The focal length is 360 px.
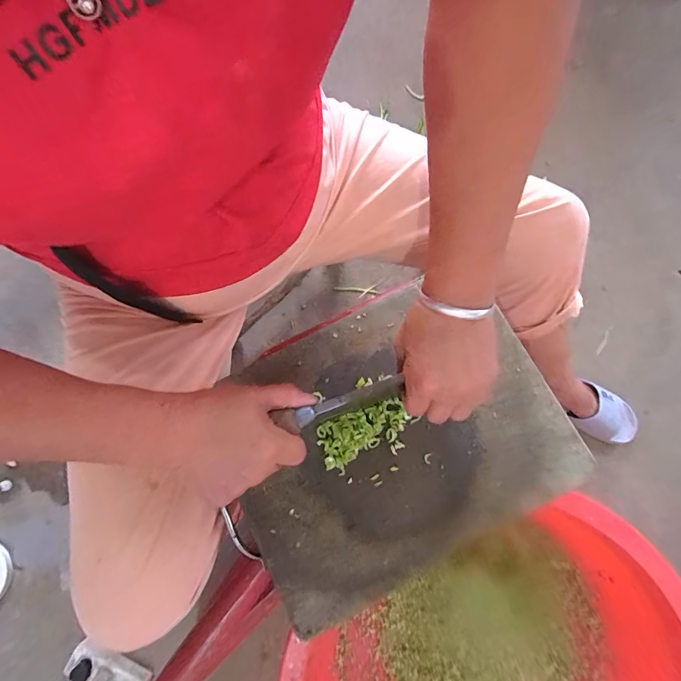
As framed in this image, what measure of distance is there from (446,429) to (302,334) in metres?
0.195

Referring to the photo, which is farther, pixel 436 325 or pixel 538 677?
pixel 538 677

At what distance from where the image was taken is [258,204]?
0.302 meters

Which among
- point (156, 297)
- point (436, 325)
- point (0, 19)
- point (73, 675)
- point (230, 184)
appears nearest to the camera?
point (0, 19)

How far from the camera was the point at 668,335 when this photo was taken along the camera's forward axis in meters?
0.822

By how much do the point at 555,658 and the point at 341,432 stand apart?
737 millimetres

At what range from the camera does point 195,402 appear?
284 millimetres

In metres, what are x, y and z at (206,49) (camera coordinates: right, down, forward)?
(-0.059, -0.128, 0.159)

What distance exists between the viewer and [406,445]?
0.395m

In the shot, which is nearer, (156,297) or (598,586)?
(156,297)

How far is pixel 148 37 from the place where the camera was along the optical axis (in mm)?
150

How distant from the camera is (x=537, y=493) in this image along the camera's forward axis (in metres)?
0.390

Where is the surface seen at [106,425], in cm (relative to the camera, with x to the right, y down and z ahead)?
(-15.7, 5.7, 24.5)

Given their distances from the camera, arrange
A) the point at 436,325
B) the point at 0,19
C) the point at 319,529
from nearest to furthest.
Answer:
the point at 0,19 → the point at 436,325 → the point at 319,529

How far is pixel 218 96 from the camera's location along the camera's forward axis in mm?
177

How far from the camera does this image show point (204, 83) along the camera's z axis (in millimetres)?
169

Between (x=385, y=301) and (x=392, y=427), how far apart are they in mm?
146

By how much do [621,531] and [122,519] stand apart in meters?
0.725

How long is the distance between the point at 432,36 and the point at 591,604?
97.7 centimetres

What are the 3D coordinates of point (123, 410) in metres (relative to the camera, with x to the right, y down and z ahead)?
(-0.152, 0.049, 0.254)

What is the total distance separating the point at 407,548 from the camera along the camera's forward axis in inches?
14.80

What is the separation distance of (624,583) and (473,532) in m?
0.543

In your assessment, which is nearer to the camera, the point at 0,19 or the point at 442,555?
the point at 0,19
